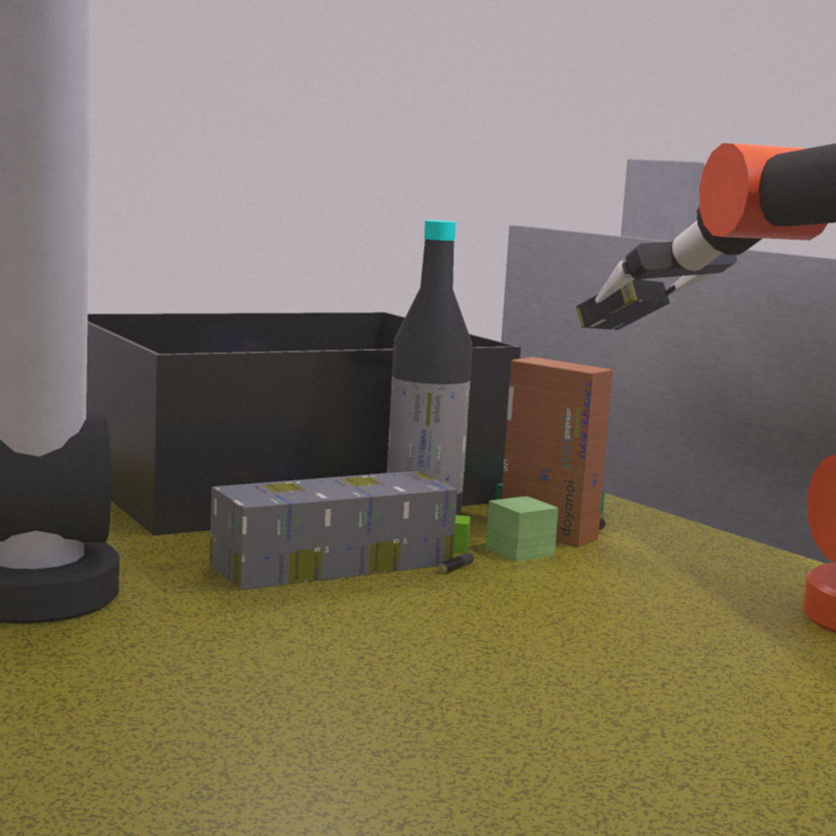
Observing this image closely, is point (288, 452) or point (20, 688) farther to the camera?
point (288, 452)

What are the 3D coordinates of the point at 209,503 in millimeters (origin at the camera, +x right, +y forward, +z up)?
(-198, 1219, -81)

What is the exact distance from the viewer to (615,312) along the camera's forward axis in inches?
58.16

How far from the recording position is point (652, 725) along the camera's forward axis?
0.84 metres

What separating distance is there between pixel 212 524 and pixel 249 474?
0.13 m

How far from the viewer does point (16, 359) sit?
935 millimetres

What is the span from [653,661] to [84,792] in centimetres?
43.5

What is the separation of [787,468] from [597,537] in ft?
1.35

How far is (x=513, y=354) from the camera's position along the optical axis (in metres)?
1.36

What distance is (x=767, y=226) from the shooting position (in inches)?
48.61

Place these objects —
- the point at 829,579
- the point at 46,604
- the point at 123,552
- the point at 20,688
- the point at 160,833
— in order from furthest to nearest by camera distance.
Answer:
the point at 123,552 → the point at 829,579 → the point at 46,604 → the point at 20,688 → the point at 160,833

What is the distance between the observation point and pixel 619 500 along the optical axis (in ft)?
4.70

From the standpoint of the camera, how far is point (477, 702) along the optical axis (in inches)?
33.99

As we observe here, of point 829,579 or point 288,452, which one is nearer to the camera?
point 829,579

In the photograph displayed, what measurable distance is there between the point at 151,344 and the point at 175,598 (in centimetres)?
50.7

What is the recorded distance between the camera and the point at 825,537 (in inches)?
41.66

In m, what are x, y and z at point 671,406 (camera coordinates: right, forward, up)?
(0.337, 1.709, 0.015)

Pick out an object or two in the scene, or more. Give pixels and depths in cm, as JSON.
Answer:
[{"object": "box", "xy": [623, 305], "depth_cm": 146.1}]
